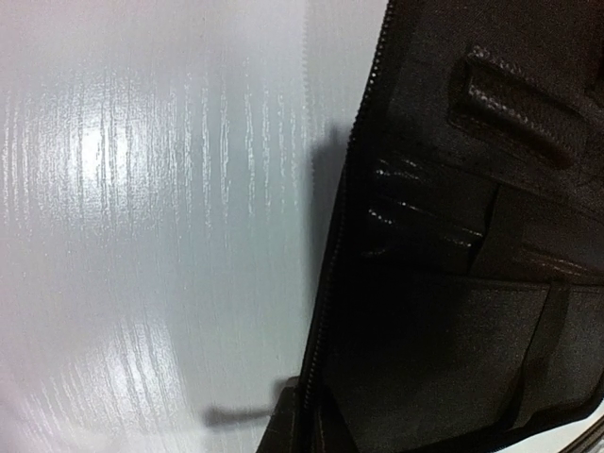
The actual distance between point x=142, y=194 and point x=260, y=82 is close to 0.042 metres.
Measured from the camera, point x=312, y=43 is 0.079 metres away.
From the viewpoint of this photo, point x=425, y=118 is 0.082 metres away.
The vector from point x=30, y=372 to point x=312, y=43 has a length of 0.138 metres.
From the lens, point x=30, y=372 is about 0.078 metres away.
